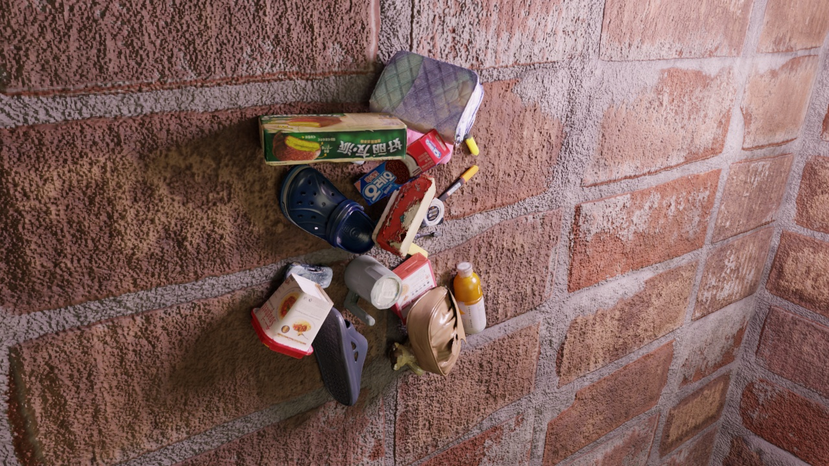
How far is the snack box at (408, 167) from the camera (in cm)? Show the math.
Endpoints: (359, 193), (443, 142)
True size: about 18.4 cm
Size in the image = sqrt((443 - 359)^2 + (193 - 142)^2) = 98 px
Focal length: about 590 px
Depth = focal length * true size / size in the image = 590 * 18.4 / 98 = 110.8 cm
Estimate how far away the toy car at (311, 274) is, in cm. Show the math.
Endpoints: (286, 267), (332, 278)
True size: about 9.3 cm
Size in the image = sqrt((332 - 286)^2 + (278 - 267)^2) = 47 px
Depth = focal length * true size / size in the image = 590 * 9.3 / 47 = 116.7 cm
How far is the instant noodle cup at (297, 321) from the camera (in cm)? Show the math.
Endpoints: (306, 278), (273, 350)
True size: about 15.1 cm
Size in the image = sqrt((306 - 273)^2 + (350 - 278)^2) = 79 px
Depth = focal length * true size / size in the image = 590 * 15.1 / 79 = 112.8 cm
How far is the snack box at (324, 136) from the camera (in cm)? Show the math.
Endpoints: (261, 140), (406, 134)
True size: about 25.0 cm
Size in the image = sqrt((406 - 261)^2 + (140 - 134)^2) = 145 px
Depth = focal length * true size / size in the image = 590 * 25.0 / 145 = 101.7 cm
